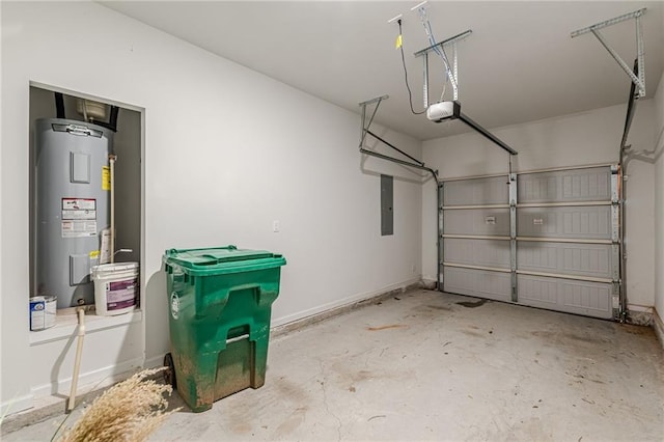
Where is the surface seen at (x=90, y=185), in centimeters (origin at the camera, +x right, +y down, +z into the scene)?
(-183, -27, 233)

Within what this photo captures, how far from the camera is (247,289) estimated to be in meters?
2.20

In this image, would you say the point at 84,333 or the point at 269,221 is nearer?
the point at 84,333

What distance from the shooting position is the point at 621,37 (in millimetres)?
2533

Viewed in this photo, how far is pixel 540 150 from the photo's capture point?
458cm

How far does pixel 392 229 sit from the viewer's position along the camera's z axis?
16.8ft

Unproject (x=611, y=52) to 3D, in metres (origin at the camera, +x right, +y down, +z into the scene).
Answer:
(2.17, -1.31, 2.39)

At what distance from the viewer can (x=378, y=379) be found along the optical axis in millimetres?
2463

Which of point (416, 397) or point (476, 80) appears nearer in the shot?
point (416, 397)

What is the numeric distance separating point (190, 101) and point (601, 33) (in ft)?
11.3

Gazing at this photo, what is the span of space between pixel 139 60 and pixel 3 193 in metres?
1.28

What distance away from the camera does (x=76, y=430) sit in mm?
736

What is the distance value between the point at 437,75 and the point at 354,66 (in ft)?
2.91

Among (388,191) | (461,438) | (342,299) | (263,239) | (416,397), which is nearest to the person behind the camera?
(461,438)

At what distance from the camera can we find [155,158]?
244 cm

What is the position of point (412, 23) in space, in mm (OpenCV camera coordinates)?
(620, -1524, 2375)

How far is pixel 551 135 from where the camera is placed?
450 centimetres

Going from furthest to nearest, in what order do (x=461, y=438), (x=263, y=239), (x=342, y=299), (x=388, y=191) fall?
(x=388, y=191), (x=342, y=299), (x=263, y=239), (x=461, y=438)

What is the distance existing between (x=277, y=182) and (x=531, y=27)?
260 centimetres

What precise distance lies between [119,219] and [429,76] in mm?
3362

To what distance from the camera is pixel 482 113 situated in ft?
14.2

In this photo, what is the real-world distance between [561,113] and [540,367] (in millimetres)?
3518

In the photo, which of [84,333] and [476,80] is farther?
[476,80]
